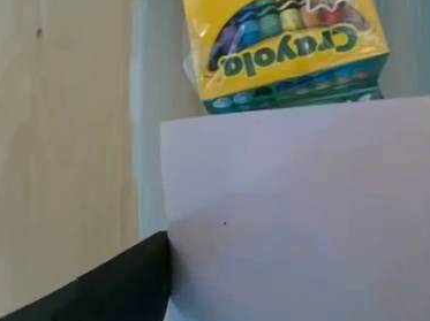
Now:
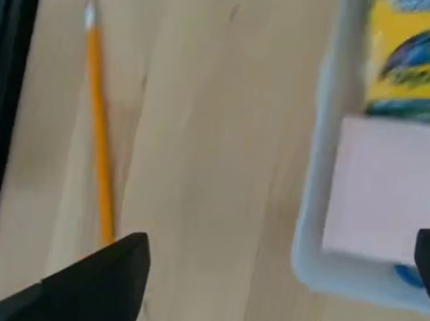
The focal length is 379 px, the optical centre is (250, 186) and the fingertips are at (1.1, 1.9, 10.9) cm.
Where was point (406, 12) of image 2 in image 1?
out of view
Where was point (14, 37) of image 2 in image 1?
out of view
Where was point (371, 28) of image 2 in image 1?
[186, 12]
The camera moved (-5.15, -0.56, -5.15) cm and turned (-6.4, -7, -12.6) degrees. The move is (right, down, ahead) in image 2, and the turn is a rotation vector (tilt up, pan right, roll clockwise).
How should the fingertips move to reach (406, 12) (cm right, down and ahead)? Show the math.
Same point in image 1: out of view, so can't triangulate
Estimated depth ~ 18.5 cm
Right of the camera ~ 7.7 cm
Down from the camera ~ -8.7 cm
From the fingertips = (right, down, depth) - fingertips = (7.7, -8.7, 18.5) - (1.1, 1.9, 10.9) = (6.6, -10.6, 7.6) cm
If I closed now, would that point be between the fingertips? no
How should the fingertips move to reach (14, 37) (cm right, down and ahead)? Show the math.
Same point in image 1: out of view, so can't triangulate
Estimated depth ~ 26.3 cm
Right of the camera ~ -16.6 cm
Down from the camera ~ -10.5 cm
From the fingertips = (right, down, depth) - fingertips = (-16.6, -10.5, 26.3) - (1.1, 1.9, 10.9) = (-17.7, -12.4, 15.4) cm
If I closed now, would that point be between the fingertips? no
